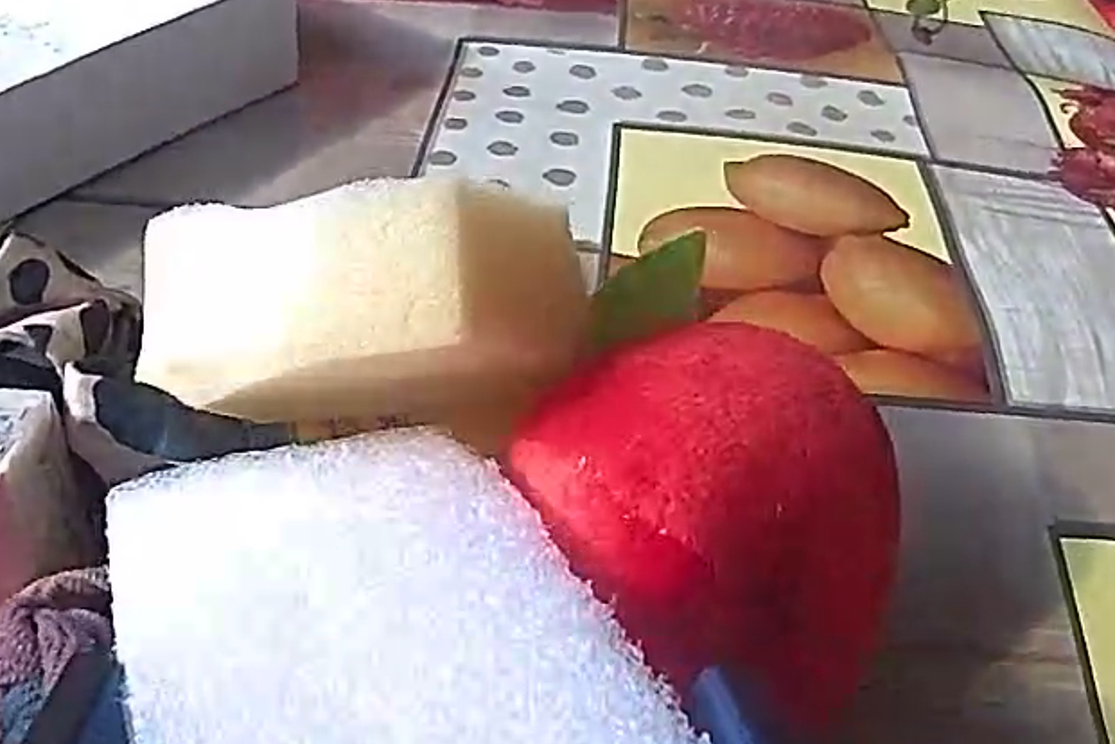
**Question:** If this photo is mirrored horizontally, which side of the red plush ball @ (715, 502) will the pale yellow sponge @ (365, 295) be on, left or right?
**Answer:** right

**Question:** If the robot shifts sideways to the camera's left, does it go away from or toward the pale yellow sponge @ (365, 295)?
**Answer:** toward

